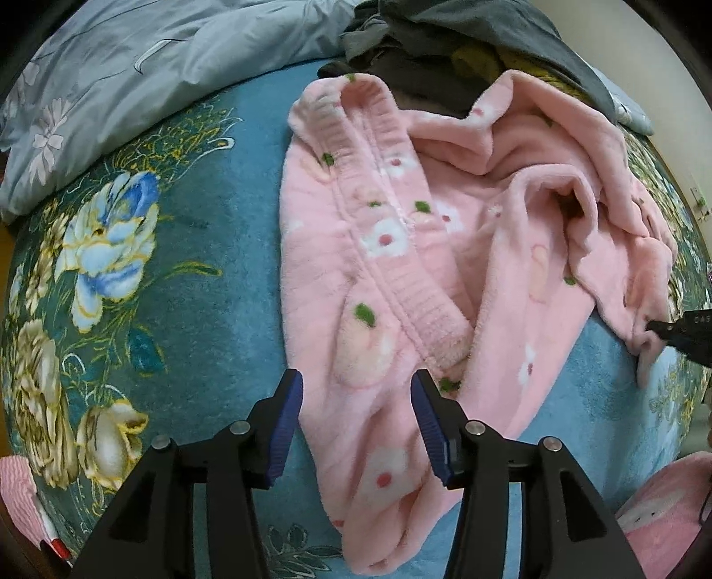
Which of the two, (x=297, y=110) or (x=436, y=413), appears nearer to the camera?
(x=436, y=413)

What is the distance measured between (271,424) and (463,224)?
20.5 centimetres

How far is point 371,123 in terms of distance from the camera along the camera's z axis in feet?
0.676

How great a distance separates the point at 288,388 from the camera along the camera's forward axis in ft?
0.328

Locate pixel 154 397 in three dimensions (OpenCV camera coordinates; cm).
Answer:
(-15.6, 7.2, 16.2)

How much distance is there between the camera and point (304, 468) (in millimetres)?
160

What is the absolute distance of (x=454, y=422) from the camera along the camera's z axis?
0.080m

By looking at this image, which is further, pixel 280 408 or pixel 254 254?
pixel 254 254

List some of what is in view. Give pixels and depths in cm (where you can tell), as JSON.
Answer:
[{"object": "blue bedspread", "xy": [178, 230], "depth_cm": 21.0}, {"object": "pink fleece garment", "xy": [400, 249]}]

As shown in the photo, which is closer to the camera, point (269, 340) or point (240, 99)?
point (269, 340)

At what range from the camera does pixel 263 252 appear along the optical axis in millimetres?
208

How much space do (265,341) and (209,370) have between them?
0.048 metres

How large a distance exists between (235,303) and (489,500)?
7.62 inches

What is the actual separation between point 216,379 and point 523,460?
0.608ft

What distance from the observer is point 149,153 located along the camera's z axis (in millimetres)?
243

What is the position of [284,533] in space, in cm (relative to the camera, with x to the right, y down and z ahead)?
(-5.1, 16.5, 14.2)

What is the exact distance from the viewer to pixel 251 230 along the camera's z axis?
0.214 m

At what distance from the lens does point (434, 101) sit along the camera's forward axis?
0.224m
